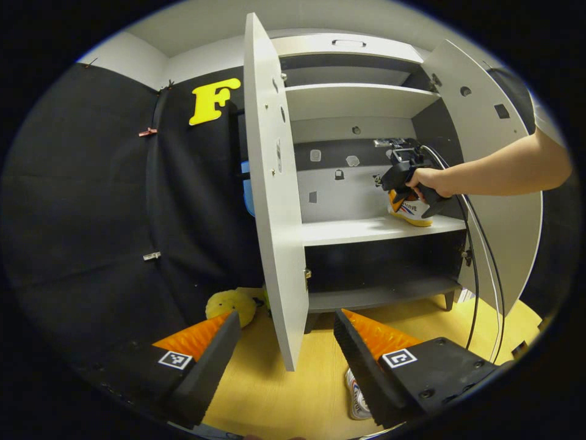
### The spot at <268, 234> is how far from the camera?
17.7 cm

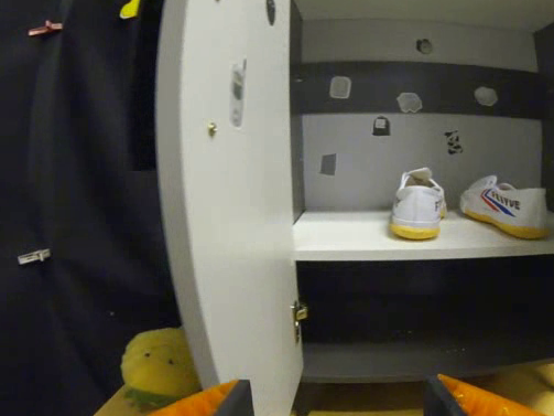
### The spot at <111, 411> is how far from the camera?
45.5 cm

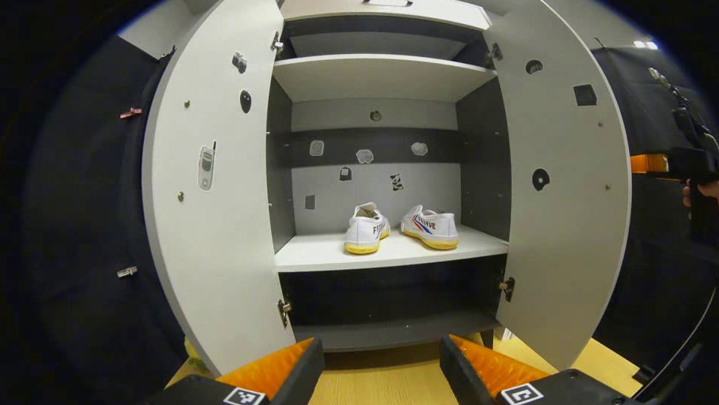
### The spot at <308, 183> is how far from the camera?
65.8 cm

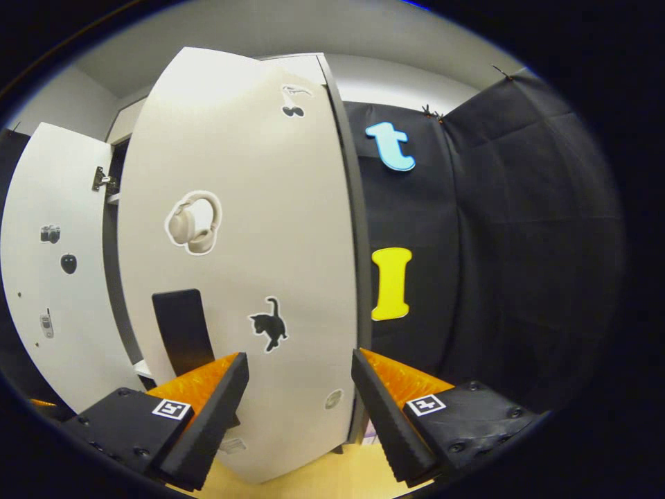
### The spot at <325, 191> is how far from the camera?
27.0 cm

